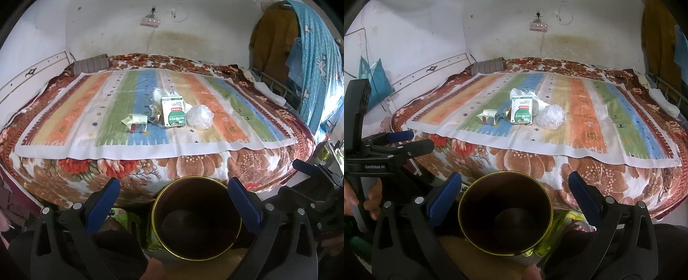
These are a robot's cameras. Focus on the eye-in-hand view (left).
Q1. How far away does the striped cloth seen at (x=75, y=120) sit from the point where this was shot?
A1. Its depth is about 39.5 cm.

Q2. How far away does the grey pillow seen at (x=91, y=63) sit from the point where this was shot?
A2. Its depth is about 86.5 cm.

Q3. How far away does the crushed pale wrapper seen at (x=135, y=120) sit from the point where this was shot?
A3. Its depth is about 35.9 cm.

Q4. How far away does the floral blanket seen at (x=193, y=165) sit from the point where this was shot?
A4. Its depth is about 36.4 cm.

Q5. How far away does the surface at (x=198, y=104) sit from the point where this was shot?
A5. Its depth is about 60.4 cm.

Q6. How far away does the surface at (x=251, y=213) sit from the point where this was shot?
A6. Its depth is about 6.6 cm.

